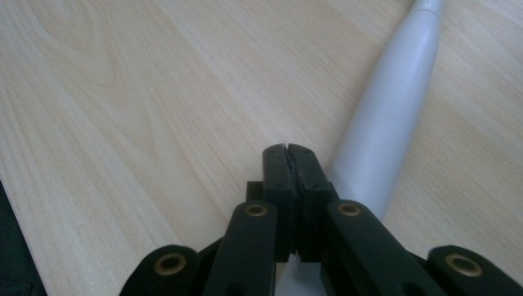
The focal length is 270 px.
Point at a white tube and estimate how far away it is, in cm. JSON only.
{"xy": [365, 167], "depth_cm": 9.0}
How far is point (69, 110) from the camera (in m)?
0.133
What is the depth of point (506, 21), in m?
0.150
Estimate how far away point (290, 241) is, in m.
0.076
